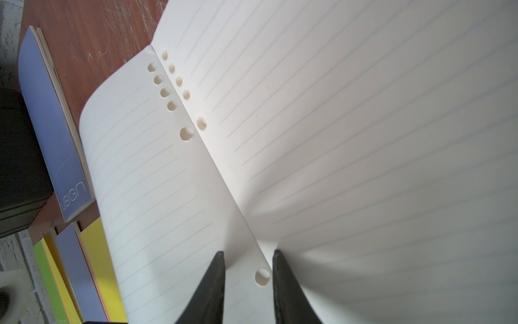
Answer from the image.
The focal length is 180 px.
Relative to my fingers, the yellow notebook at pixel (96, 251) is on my left.
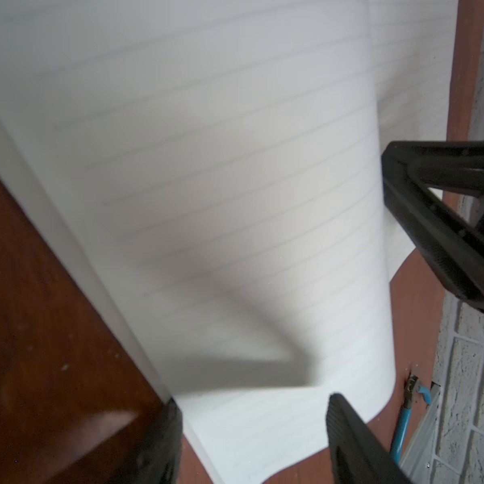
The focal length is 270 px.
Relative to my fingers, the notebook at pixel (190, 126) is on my left.
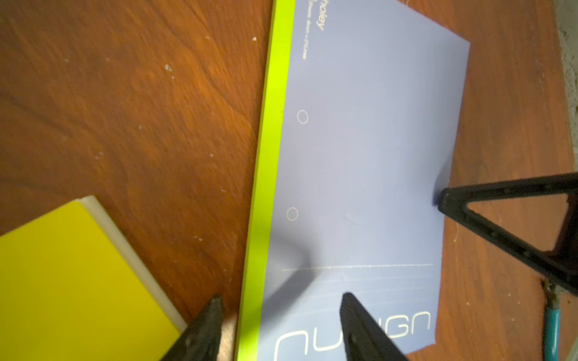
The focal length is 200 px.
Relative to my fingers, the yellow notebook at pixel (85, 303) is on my left.
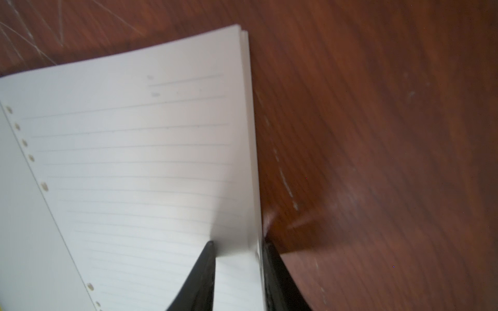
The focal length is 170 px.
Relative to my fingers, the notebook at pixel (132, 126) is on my left.
